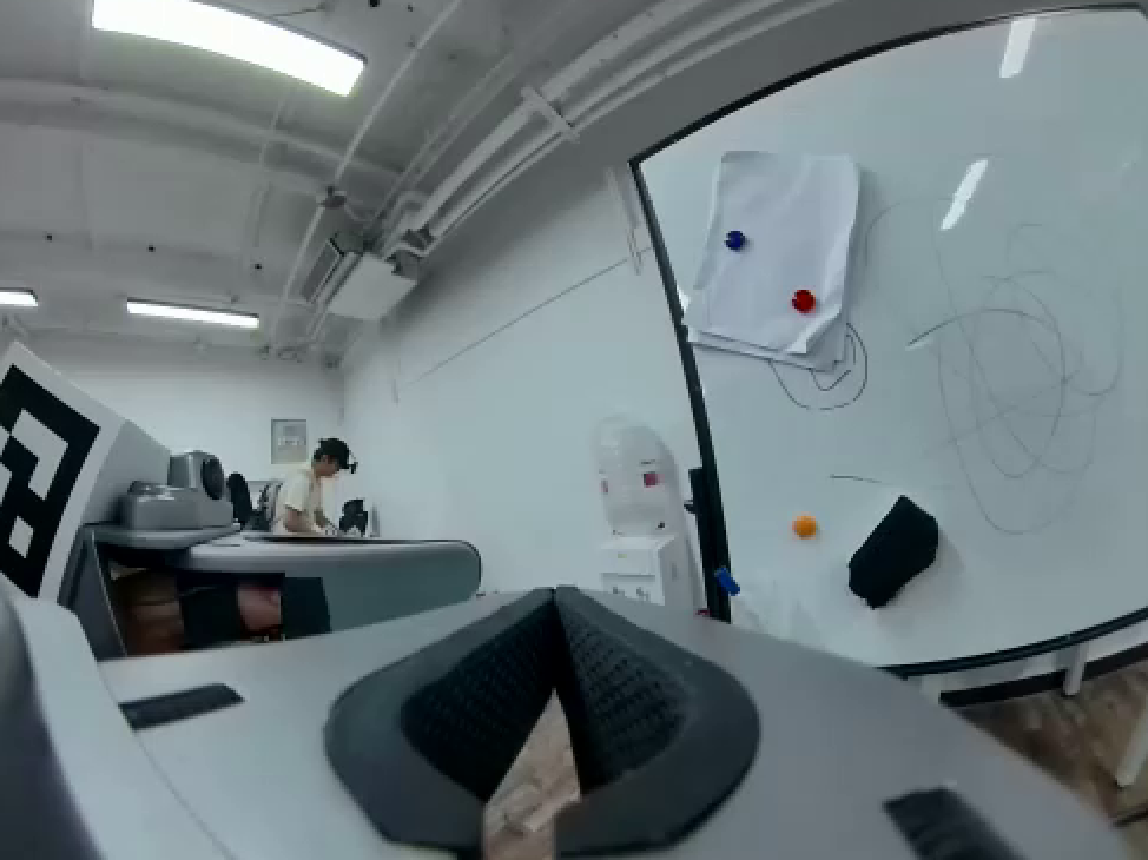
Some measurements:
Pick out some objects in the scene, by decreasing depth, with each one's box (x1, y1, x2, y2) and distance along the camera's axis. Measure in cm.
- framed wall picture: [271, 419, 309, 464]; 406.6 cm
- white paper sheet: [686, 151, 860, 368]; 43.9 cm

